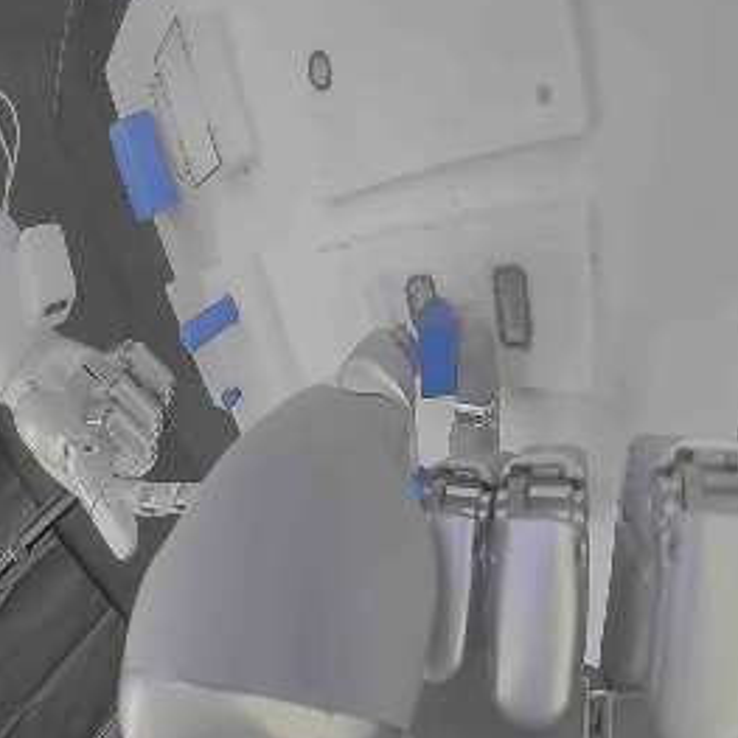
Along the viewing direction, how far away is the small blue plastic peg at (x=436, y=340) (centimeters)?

12.3

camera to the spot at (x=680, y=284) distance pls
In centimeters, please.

8.9

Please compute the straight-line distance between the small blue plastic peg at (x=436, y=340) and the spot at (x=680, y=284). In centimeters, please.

7.8

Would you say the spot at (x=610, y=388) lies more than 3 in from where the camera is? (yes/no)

Yes

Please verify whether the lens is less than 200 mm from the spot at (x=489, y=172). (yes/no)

Yes

